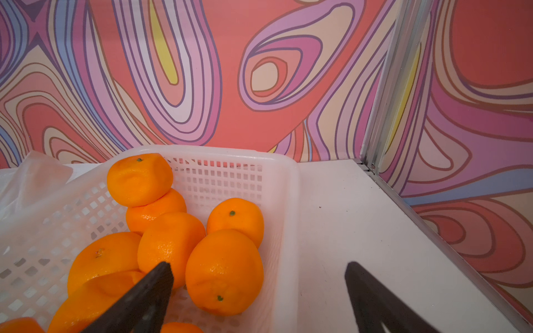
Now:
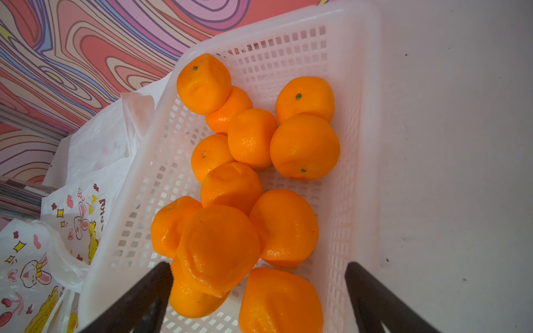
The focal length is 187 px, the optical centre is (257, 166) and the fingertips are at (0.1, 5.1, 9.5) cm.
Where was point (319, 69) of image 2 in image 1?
[255, 197]
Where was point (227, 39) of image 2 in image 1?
[181, 150]
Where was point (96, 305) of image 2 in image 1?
out of view
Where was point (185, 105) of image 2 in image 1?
[109, 190]
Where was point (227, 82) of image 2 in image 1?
[167, 183]
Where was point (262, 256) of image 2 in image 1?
out of view
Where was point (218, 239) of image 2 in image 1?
out of view
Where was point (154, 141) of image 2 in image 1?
[36, 219]
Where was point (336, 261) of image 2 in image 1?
out of view
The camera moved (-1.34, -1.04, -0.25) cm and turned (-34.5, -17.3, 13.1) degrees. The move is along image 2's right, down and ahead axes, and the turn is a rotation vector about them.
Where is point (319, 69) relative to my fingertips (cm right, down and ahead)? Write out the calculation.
Match in image 1: (255, 197)
Lens distortion: small
Corrected for the turn = (255, 197) rotated by (34.5, 17.3, -13.1) degrees = (311, 69)
Shift in x = 311 - 319 = -8 px, too small to triangulate
Depth by eye ≈ 24.4 cm
Right of the camera ≈ 8.2 cm
Down from the camera ≈ -11.8 cm
From the fingertips = (right, down, depth) - fingertips = (8.2, -11.8, 24.4) - (0.1, 5.1, 9.5) = (8.1, -16.9, 14.9) cm
Between the fingers? no
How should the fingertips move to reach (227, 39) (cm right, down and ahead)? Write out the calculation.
Match in image 1: (181, 150)
Lens distortion: small
Corrected for the turn = (181, 150) rotated by (34.5, 17.3, -13.1) degrees = (216, 37)
Shift in x = 216 - 227 = -11 px
Pixels from centre = 216 - 257 = -41 px
Depth = (focal length × move right - pixels from centre × move ahead) / shift = (187 × (-1.34) - (-41) × (-0.25)) / (-11) = (-250.58 - 10.25) / (-11) = -260.83 / (-11) = 23.7 cm
Right of the camera ≈ -3.8 cm
Down from the camera ≈ -15.0 cm
From the fingertips = (right, down, depth) - fingertips = (-3.8, -15.0, 23.7) - (0.1, 5.1, 9.5) = (-3.9, -20.1, 14.2) cm
Between the fingers? no
